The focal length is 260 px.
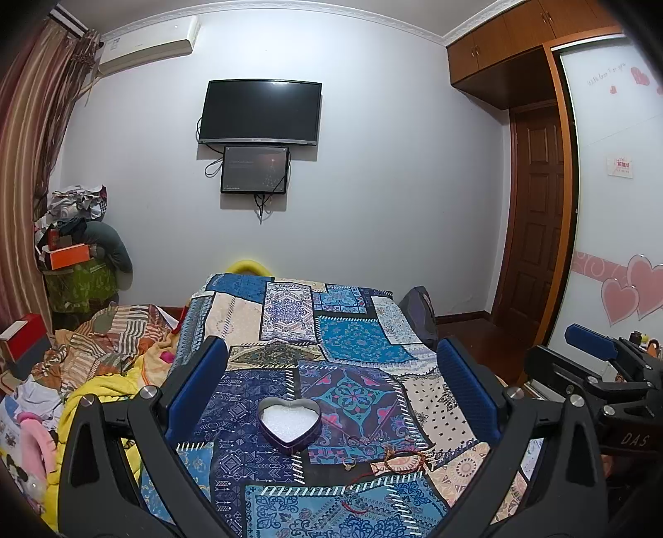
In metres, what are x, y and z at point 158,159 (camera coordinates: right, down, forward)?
(-1.127, -0.699, 1.254)

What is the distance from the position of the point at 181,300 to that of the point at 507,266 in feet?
8.496

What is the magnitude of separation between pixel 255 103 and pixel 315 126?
0.407 metres

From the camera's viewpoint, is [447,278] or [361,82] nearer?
[361,82]

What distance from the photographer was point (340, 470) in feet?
0.886

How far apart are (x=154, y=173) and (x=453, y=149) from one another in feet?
7.057

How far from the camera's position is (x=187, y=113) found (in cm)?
122.5

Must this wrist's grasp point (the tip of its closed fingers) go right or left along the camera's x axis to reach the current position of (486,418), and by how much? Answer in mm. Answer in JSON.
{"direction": "right", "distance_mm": 54}

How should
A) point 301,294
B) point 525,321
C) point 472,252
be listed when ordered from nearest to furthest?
point 301,294, point 525,321, point 472,252

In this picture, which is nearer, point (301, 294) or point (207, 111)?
point (301, 294)

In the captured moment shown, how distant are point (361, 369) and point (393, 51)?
208.1 centimetres

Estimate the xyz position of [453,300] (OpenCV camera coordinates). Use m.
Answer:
(1.041, 0.291, 2.008)

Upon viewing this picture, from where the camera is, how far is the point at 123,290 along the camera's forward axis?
1.376 meters

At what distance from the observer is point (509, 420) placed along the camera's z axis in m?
0.053

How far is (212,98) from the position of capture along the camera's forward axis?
1177 mm

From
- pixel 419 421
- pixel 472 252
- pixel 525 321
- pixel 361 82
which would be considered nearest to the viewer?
pixel 419 421

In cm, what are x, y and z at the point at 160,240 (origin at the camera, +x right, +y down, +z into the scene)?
(-112.6, -17.2, 138.5)

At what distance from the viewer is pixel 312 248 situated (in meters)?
1.631

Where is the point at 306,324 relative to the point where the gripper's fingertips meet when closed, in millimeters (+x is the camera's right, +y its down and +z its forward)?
(-83, 147, 662)

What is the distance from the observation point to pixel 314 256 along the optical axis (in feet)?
5.409

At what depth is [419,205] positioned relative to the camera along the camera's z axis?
1718mm

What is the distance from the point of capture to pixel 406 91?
148.3cm

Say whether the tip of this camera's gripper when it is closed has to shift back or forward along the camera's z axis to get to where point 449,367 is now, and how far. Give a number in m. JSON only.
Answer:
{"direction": "back", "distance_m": 0.033}

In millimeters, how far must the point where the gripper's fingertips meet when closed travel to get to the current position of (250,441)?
303

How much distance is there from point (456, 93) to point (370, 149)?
1.008 metres

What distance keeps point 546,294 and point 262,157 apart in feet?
7.145
